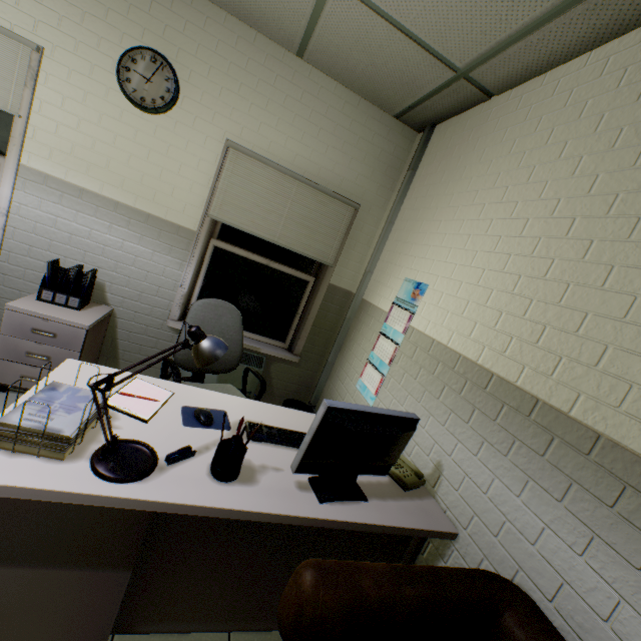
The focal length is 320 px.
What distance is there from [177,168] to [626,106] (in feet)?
9.58

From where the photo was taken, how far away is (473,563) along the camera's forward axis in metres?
1.39

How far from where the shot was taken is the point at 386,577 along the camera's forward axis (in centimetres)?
101

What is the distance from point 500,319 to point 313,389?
2.32m

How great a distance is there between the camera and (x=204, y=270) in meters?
3.14

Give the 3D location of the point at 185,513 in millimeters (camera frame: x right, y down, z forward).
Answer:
(-457, 654, 1087)

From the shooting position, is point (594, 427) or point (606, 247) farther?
point (606, 247)

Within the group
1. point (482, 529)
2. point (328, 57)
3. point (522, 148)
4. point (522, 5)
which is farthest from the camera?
point (328, 57)

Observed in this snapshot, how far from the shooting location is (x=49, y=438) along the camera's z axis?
3.35 feet

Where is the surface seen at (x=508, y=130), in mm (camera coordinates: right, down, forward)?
(1189, -1202, 2029)

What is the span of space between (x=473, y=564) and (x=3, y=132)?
422 centimetres

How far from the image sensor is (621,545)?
100 cm

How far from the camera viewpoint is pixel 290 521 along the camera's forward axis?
121 centimetres

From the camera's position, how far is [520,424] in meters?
1.39

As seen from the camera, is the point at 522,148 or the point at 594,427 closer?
the point at 594,427

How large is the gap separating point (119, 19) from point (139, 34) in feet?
0.48

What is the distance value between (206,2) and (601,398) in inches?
142

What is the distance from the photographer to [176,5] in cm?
246

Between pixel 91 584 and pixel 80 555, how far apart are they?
14cm

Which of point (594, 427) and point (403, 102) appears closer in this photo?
point (594, 427)

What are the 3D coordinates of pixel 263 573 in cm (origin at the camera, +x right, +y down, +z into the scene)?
(-24, 109, 138)

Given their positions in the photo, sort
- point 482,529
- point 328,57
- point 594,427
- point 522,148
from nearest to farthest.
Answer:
point 594,427, point 482,529, point 522,148, point 328,57

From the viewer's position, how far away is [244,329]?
3422mm
